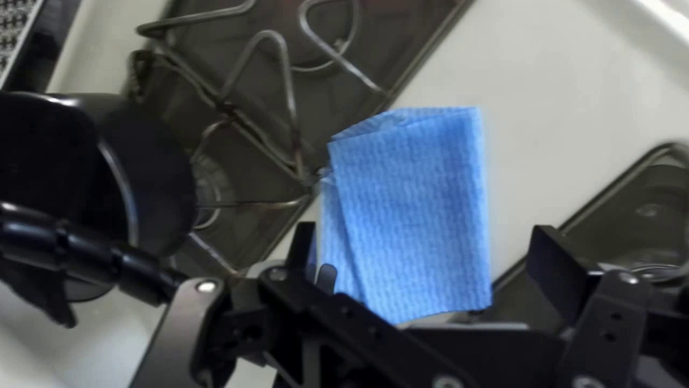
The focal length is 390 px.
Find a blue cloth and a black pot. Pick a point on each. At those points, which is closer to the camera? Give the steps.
Blue cloth: pixel (405, 214), depth ≈ 34.4 cm
Black pot: pixel (94, 160), depth ≈ 25.1 cm
Depths: 25.1 < 34.4
Closer to the camera: black pot
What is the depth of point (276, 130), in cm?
37.6
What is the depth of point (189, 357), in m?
0.083
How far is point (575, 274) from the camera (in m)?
0.127
